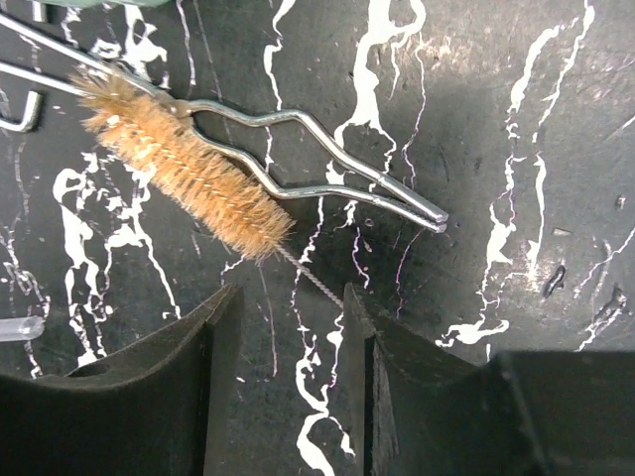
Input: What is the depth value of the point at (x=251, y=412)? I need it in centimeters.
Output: Approx. 21.8 cm.
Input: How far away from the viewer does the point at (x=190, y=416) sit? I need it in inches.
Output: Approx. 3.3 in.
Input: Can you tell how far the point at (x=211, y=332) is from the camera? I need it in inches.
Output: Approx. 3.9 in.
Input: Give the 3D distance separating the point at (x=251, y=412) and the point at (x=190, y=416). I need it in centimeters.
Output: Approx. 14.5 cm.
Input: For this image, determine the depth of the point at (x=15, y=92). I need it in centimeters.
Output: Approx. 20.2 cm.
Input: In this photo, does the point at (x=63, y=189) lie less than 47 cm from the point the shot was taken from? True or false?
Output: True.
